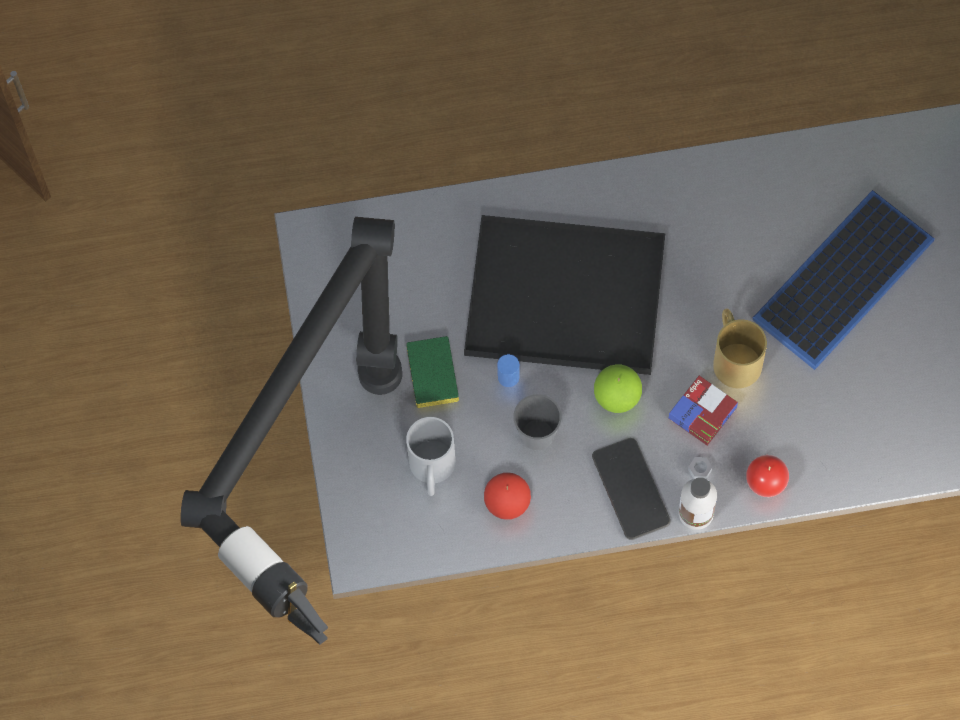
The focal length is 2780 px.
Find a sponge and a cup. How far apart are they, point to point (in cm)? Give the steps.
Sponge: pixel (432, 372), depth ≈ 441.6 cm
Cup: pixel (537, 420), depth ≈ 440.6 cm
Difference in the image plane ≈ 18.3 cm
Depth difference = 441.6 - 440.6 = 1.0 cm
Distance = sqrt(difference in the image plane^2 + depth difference^2) = sqrt(18.3^2 + 1.0^2) = 18.3 cm
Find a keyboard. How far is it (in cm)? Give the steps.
Pixel: (843, 279)
Edge pixels: (814, 252), (873, 306)
Apparent size = sqrt((873 - 814)^2 + (306 - 252)^2) = 80 px
True size ≈ 12.9 cm
Depth = focal length * true size / apparent size = 2780 * 12.9 / 80 = 448.3 cm
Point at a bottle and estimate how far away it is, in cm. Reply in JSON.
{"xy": [697, 503], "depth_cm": 424.6}
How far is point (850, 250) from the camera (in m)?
4.488
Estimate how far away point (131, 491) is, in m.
5.058
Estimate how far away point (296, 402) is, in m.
5.115
